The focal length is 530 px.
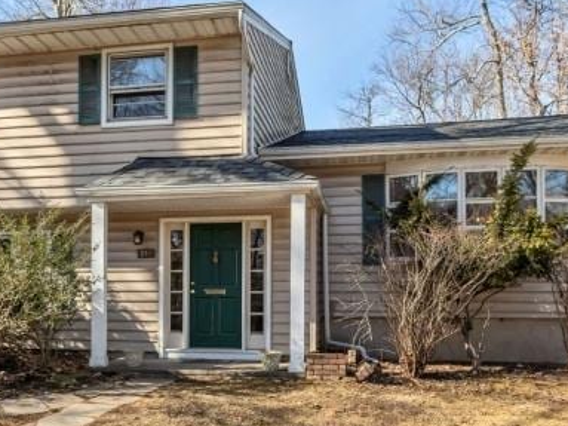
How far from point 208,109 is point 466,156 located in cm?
408

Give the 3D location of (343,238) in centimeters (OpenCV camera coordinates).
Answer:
(94, 45, 882)

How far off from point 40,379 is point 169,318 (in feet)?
7.64

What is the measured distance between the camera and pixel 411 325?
6724 mm

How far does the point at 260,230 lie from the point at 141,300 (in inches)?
86.6

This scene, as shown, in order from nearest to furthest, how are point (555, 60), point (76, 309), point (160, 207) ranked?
1. point (76, 309)
2. point (160, 207)
3. point (555, 60)

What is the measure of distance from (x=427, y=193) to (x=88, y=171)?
5.44 meters

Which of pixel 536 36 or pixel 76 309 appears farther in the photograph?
pixel 536 36

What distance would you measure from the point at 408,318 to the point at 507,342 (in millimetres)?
2735

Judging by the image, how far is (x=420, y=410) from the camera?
520cm

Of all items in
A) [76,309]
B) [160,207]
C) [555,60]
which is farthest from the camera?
[555,60]

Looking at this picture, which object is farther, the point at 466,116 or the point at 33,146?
the point at 466,116

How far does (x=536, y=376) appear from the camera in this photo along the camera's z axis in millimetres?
7189

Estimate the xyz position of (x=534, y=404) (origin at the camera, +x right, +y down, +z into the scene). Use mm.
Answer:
(2632, 2037, 5618)

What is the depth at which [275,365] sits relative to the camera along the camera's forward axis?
702 centimetres

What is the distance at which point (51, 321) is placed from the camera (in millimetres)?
5954

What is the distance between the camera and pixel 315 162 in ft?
29.0

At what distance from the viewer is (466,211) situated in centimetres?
870

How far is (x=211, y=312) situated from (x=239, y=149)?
2.54 m

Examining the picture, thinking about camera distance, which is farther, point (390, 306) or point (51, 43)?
point (51, 43)

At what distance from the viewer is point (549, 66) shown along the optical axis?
59.9ft

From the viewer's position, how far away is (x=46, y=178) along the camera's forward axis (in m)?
8.57

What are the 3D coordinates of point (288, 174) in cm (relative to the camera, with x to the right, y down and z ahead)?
(4, -49, 733)
